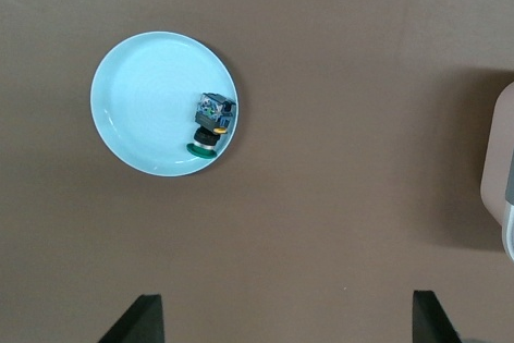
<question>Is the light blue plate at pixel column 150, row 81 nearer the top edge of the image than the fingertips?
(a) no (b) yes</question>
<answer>(b) yes</answer>
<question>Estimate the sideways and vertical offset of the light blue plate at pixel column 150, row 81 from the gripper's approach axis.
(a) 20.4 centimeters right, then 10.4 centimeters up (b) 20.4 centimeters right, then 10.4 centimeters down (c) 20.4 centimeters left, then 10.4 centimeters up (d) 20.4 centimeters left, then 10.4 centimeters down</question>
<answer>(c) 20.4 centimeters left, then 10.4 centimeters up</answer>
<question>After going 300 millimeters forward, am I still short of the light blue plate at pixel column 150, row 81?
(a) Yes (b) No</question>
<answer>(a) Yes</answer>
